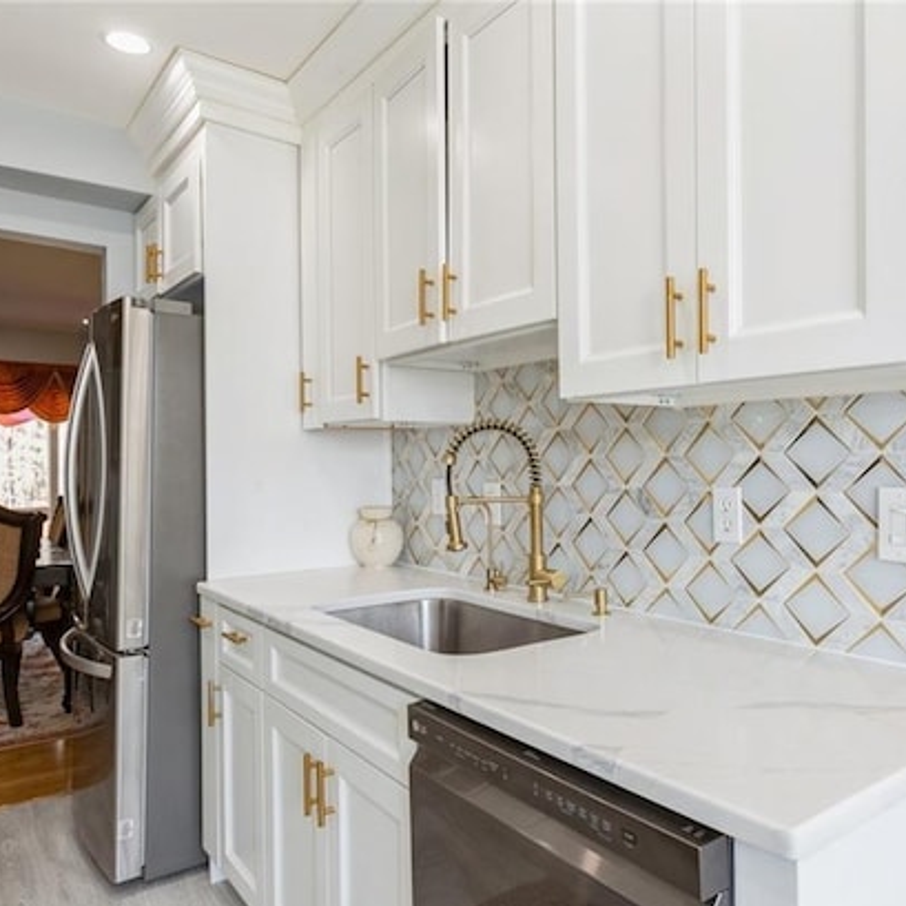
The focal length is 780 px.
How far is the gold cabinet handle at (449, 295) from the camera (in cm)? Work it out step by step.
Endpoints: (449, 263), (448, 320)
Actual size ≈ 13.2 cm
Size in the image = √((449 − 448)² + (320 − 263)²) = 57 px
Depth = focal length × actual size / size in the image = 780 × 13.2 / 57 = 180.6 cm
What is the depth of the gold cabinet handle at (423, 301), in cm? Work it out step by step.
Endpoints: (422, 268), (423, 325)
Actual size ≈ 13.8 cm
Size in the image = √((423 − 422)² + (325 − 268)²) = 57 px
Depth = focal length × actual size / size in the image = 780 × 13.8 / 57 = 188.8 cm
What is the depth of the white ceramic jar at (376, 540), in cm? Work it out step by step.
Endpoints: (376, 505), (376, 569)
Actual size ≈ 21.2 cm
Size in the image = 569 − 505 = 64 px
Depth = focal length × actual size / size in the image = 780 × 21.2 / 64 = 258.4 cm
